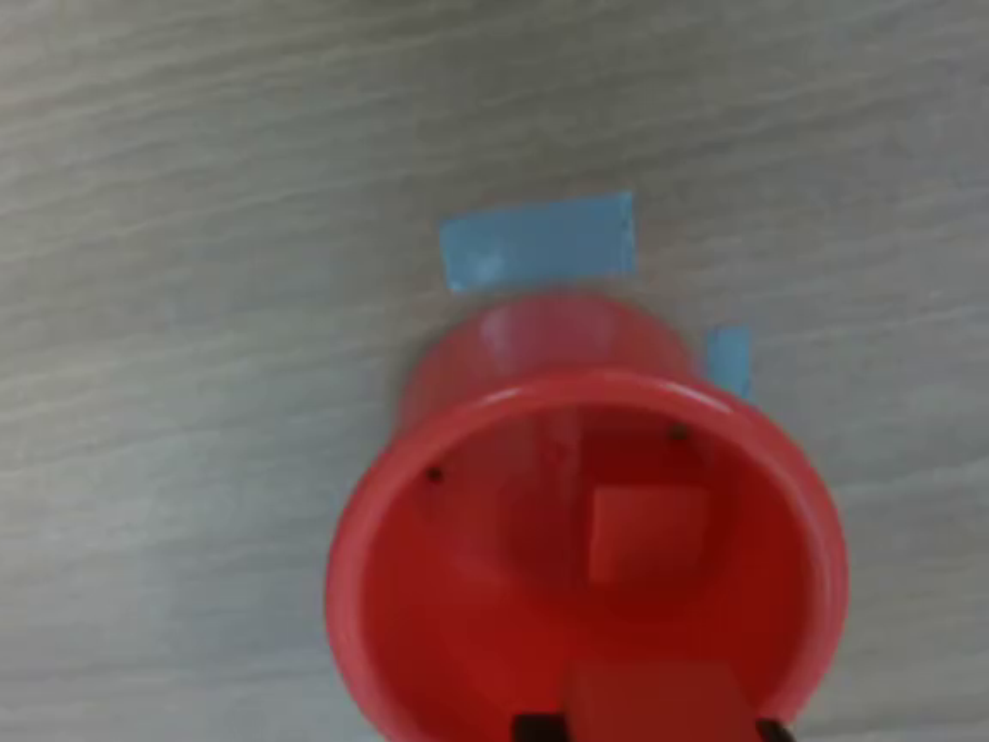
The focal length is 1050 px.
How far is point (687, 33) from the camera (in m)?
0.22
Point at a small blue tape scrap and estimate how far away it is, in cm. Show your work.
Position in the image: (560, 241)
Endpoints: (443, 257), (632, 232)
Size in the image = sqrt((632 - 443)**2 + (257 - 232)**2) = 191 px
Physical size ~ 4.3 cm
Depth = focal length * physical size / size in the image = 1050 * 4.3 / 191 = 23.6 cm
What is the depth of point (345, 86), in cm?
22.7
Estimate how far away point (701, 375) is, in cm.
25.3
